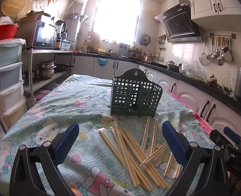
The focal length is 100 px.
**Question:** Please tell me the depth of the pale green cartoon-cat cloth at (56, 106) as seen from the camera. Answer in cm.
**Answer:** ~31.8 cm

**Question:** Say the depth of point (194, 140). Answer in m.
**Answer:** ~0.252 m

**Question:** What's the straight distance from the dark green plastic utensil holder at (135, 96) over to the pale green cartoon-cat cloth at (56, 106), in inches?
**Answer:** ~11.4 in

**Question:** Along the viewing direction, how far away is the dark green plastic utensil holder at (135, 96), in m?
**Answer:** ~0.352 m

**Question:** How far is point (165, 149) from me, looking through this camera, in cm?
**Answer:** ~22.9 cm

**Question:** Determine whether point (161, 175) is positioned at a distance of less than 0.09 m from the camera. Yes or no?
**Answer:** No

